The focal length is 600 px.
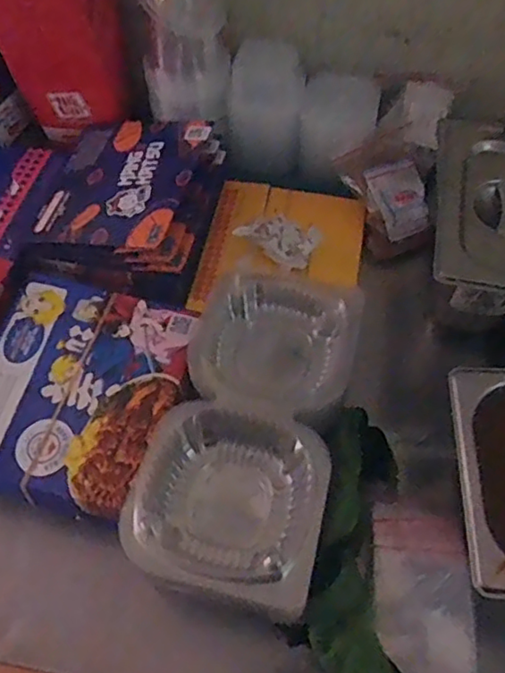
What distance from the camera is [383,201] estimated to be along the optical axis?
24.35 inches

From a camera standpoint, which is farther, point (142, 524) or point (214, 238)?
point (214, 238)

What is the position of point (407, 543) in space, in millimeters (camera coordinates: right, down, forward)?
(121, 162, 476)

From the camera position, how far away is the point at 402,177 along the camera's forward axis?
618 mm

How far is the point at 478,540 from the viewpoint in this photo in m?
0.398

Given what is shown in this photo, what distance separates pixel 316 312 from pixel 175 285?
147 mm

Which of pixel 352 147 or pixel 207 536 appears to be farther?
pixel 352 147

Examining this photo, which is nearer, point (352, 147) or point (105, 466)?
point (105, 466)

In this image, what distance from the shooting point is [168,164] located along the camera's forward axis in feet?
1.948

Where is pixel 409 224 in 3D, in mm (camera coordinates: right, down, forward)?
(163, -116, 611)

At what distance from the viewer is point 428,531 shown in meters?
0.485

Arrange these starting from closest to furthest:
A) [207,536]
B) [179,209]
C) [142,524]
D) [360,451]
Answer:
[142,524] → [207,536] → [360,451] → [179,209]

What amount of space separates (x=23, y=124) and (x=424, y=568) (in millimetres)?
627

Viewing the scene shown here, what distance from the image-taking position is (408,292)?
615 mm

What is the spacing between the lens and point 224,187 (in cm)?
65.4

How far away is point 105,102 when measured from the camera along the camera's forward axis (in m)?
0.640

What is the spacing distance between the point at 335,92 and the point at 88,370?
0.389m

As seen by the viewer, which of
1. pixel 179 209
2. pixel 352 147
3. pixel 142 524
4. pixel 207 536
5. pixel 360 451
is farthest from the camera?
pixel 352 147

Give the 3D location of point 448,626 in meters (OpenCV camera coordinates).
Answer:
(0.147, 0.217, 0.458)

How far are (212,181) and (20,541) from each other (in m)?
0.382

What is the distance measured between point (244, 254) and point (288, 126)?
0.159 meters

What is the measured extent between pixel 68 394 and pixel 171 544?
15.2cm

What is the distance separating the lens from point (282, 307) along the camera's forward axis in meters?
0.536
